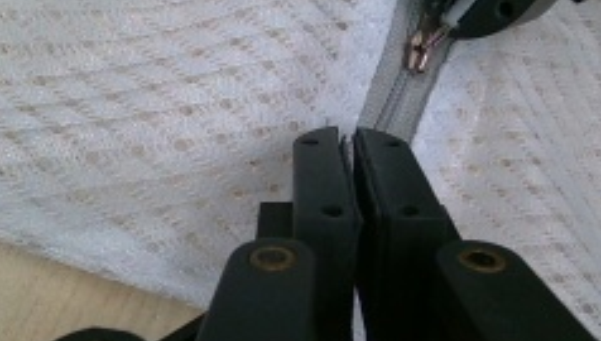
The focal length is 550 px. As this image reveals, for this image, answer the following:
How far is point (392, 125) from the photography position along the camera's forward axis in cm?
11.6

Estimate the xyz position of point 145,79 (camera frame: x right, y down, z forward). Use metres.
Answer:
(-0.030, -0.017, 0.105)

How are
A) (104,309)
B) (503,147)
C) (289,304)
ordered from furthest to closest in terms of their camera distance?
(503,147) → (104,309) → (289,304)

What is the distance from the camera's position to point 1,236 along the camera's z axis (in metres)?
0.097

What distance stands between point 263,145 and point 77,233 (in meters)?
0.038

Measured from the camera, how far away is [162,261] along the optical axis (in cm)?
10.2

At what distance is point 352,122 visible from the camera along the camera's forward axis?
113 mm

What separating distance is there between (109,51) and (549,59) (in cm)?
9.7

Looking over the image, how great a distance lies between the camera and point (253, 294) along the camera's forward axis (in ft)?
0.203

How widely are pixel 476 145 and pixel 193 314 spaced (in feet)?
0.228

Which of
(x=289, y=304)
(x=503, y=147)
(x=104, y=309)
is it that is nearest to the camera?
(x=289, y=304)

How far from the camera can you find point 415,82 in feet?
0.386

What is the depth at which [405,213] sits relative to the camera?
2.97 inches

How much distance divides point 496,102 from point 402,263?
0.064m

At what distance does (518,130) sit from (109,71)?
0.088 meters

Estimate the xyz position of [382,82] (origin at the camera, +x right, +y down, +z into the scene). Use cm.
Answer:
(1.7, -1.9, 11.5)

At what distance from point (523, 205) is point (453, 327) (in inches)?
2.67

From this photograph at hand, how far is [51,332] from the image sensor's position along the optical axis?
3.88 inches

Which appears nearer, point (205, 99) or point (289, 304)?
point (289, 304)

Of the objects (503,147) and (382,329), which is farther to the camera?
(503,147)

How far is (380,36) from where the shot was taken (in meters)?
0.116

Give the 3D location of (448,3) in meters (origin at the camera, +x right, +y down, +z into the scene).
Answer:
(0.029, -0.033, 0.107)

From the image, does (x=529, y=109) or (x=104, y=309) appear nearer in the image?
(x=104, y=309)
